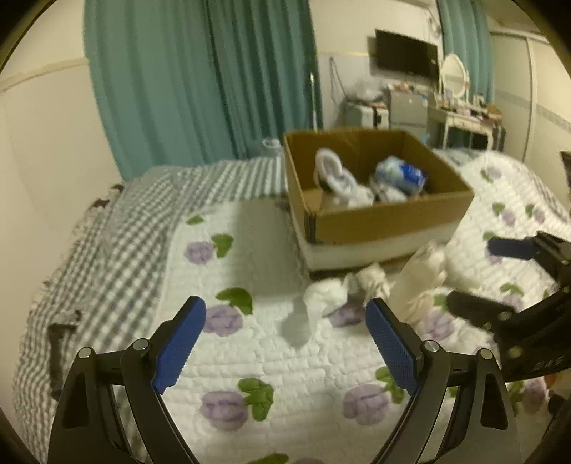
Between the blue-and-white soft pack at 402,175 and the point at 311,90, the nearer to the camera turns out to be the blue-and-white soft pack at 402,175.
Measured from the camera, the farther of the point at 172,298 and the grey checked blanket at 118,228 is the grey checked blanket at 118,228.
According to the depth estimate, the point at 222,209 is 0.328 meters from the camera.
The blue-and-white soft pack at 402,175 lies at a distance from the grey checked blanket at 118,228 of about 0.414 meters.
